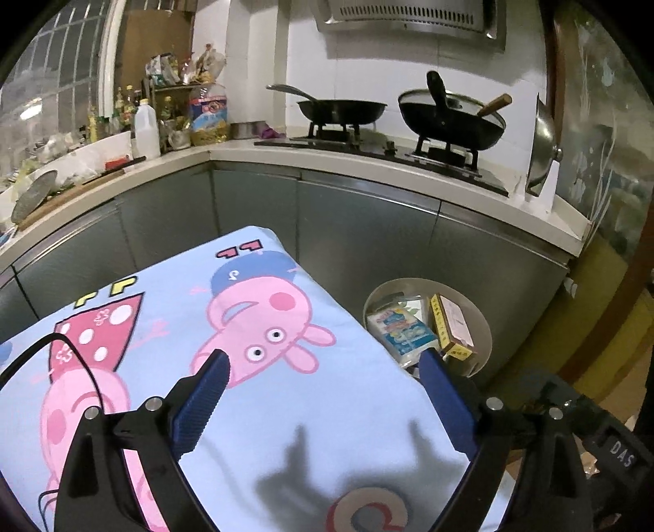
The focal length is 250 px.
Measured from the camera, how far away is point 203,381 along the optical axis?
0.279 feet

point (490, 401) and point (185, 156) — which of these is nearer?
point (490, 401)

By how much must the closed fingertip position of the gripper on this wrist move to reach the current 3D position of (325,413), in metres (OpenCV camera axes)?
(0.002, 0.089, 0.083)

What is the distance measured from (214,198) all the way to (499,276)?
952 mm

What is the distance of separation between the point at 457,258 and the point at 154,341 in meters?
0.611

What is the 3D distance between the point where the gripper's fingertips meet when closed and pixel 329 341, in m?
0.150

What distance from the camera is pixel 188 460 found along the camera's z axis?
157 millimetres

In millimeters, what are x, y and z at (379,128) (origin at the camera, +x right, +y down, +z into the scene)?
(241, -656, 913)

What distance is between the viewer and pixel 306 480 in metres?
0.162

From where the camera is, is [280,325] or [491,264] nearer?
[280,325]

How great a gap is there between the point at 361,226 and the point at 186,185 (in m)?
0.599

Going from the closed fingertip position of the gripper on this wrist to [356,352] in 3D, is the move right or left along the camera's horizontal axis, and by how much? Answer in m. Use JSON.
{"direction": "right", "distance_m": 0.036}

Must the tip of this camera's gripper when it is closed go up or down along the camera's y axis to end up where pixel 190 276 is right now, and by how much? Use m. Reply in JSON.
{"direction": "up", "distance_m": 0.042}

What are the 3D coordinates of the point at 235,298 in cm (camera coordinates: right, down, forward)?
(-11.8, 2.3, 32.0)

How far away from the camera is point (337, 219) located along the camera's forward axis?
2.134ft

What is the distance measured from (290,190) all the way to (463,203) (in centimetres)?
45.6

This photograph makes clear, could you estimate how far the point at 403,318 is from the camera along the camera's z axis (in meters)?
0.339

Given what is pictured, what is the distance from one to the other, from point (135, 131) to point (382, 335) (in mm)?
1072

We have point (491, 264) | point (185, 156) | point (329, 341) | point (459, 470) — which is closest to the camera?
point (459, 470)

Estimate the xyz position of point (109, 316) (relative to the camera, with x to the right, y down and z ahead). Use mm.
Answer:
(-319, 52, 270)

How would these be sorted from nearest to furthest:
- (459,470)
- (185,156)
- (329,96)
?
(459,470) < (185,156) < (329,96)

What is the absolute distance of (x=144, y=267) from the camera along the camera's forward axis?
0.673 meters

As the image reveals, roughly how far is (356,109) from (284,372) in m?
0.751

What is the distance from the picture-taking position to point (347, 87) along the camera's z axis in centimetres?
86.4

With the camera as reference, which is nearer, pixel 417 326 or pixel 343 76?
pixel 417 326

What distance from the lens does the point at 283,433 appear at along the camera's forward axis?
195mm

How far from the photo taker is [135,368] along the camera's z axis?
0.218 meters
